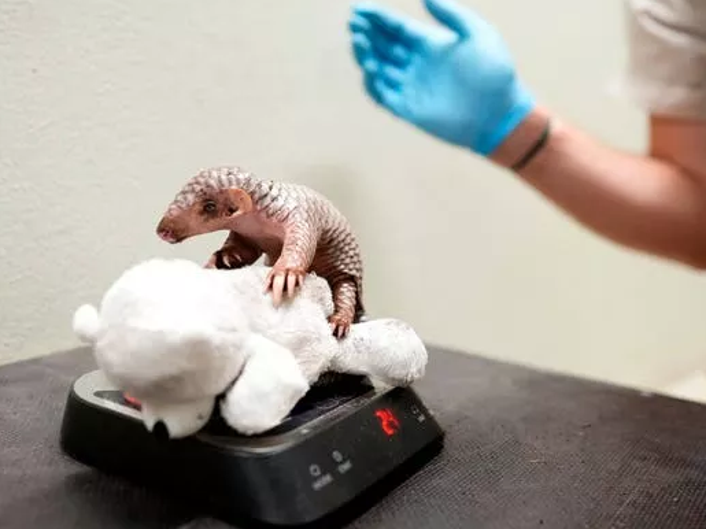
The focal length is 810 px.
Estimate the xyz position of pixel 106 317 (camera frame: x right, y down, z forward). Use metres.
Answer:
(-0.11, 0.02, 0.37)

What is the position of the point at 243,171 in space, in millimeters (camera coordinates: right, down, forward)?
(-58, -49, 430)

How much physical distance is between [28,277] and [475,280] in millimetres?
577

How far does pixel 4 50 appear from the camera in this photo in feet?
2.01

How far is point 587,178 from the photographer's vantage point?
90 centimetres

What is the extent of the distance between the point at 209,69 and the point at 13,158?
0.19 m

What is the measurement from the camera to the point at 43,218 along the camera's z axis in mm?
648

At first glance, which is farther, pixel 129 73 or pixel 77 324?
pixel 129 73

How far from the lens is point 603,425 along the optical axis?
556 mm

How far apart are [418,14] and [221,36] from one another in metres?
0.29

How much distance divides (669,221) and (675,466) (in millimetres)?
487

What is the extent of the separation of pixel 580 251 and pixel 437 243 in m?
0.33

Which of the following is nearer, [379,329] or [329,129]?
[379,329]

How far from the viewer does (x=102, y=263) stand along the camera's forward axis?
68cm

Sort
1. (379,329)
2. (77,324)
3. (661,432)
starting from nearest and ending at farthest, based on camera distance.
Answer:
(77,324), (379,329), (661,432)

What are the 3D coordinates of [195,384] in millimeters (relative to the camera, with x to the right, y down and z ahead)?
(-71, 54, 362)

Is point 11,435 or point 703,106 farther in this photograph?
point 703,106

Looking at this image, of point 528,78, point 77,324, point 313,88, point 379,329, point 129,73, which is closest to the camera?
point 77,324

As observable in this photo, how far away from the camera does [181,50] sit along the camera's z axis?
707 millimetres

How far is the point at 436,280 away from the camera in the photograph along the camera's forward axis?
0.99 meters

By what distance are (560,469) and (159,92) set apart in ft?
1.49

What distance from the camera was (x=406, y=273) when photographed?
3.10ft

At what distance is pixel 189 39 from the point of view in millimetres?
712
